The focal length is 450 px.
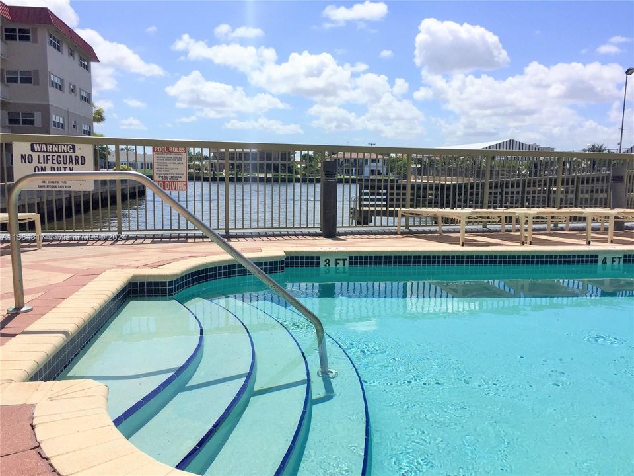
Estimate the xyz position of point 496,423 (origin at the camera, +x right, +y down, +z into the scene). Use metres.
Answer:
(1.12, 1.16, 2.81)

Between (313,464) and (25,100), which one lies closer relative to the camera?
(313,464)

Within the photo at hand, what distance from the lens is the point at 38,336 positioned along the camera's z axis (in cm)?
279

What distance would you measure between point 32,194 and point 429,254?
20111 mm

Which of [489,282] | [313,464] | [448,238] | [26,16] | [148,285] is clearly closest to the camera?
[313,464]

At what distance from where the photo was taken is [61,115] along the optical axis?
3775 centimetres

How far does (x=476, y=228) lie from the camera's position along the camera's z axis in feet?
34.4

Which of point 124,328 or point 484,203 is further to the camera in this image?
point 484,203

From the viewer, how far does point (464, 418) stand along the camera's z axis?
2.85 m

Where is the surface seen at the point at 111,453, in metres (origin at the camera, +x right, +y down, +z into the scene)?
(-0.78, 0.82, 1.71)

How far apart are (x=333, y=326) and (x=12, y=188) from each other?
296 centimetres

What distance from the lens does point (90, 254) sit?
6445 mm

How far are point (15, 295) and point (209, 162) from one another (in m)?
5.61

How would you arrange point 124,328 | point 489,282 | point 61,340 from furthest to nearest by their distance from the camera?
point 489,282
point 124,328
point 61,340

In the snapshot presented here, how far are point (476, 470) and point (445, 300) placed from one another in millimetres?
3431

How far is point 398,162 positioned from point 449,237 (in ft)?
6.55

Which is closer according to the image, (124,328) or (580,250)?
(124,328)

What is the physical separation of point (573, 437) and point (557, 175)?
948 centimetres

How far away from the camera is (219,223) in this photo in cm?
909

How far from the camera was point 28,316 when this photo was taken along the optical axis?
3.27 metres

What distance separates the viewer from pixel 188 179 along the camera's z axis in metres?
8.52

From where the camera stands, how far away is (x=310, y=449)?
2.33m

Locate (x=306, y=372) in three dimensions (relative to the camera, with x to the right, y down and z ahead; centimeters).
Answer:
(-7, 92, 308)
